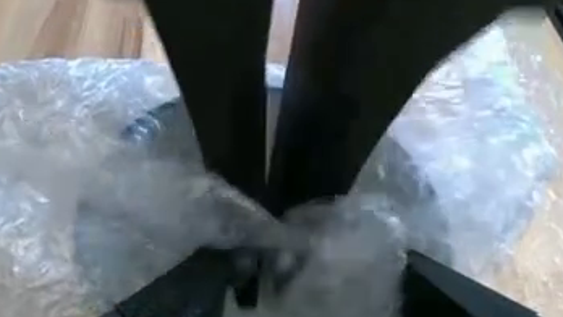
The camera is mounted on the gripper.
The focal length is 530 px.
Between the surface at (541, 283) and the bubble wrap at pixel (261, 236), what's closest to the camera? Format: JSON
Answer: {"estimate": "bubble wrap at pixel (261, 236)"}
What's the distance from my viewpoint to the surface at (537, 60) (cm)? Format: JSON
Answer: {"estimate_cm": 34.4}
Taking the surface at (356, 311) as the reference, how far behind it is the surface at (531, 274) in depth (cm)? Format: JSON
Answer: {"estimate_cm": 14.1}
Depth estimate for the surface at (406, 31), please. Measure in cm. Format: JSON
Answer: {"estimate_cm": 8.7}
